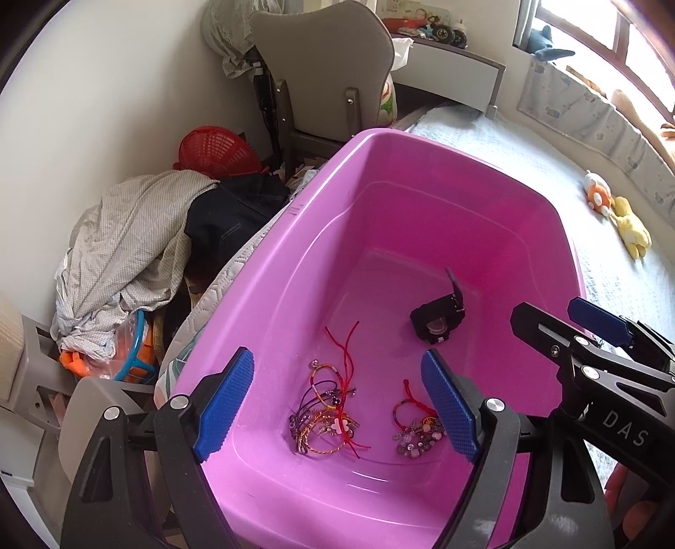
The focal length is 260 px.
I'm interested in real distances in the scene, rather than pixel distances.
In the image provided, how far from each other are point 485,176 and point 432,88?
0.719 meters

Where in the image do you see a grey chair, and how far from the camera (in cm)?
(325,72), 54.4 cm

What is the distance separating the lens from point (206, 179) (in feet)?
2.164

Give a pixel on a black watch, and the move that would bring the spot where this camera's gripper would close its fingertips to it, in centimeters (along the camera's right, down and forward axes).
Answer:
(439,317), offset (11.9, 0.6, 15.3)

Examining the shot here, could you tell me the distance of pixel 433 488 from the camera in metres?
0.214

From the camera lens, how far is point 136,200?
0.553 m

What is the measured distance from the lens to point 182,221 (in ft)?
1.953

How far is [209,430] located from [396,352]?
268 mm

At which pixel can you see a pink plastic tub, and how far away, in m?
(270,270), 0.156 m

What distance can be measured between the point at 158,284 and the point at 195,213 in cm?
23.6

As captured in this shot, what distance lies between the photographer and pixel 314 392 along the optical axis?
278mm

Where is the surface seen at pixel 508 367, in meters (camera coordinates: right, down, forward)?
(0.183, 0.091, 0.223)

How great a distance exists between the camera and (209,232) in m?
0.550

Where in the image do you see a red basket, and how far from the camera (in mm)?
[215,152], 723 mm

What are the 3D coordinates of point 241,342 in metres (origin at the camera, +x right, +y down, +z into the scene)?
(-0.057, 0.036, 0.144)

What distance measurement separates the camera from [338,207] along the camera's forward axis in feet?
0.770

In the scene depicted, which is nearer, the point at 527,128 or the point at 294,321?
the point at 294,321

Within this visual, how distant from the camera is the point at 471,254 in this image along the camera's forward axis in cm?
31.9

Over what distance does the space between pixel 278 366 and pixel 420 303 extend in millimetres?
212

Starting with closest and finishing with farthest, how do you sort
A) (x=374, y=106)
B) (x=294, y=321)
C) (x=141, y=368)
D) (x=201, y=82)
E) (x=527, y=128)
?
1. (x=294, y=321)
2. (x=141, y=368)
3. (x=374, y=106)
4. (x=201, y=82)
5. (x=527, y=128)

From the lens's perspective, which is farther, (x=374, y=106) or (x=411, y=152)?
(x=374, y=106)
